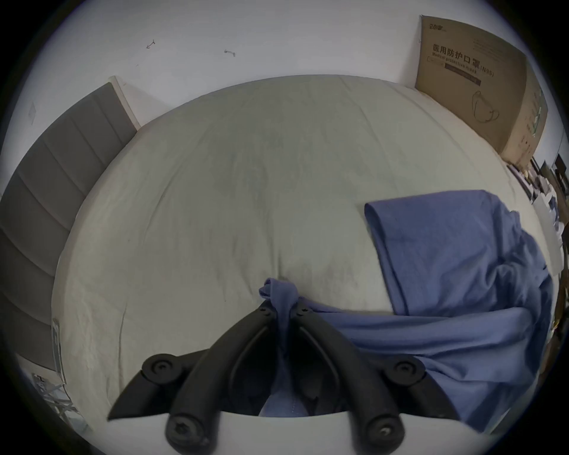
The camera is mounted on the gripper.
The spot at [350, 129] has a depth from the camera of 20.9 cm.
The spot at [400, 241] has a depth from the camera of 11.4 cm.
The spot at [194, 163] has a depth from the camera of 20.6 cm.
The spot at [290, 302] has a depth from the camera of 9.4 cm.
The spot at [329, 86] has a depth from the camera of 36.9 cm.
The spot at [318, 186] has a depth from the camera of 15.3 cm.
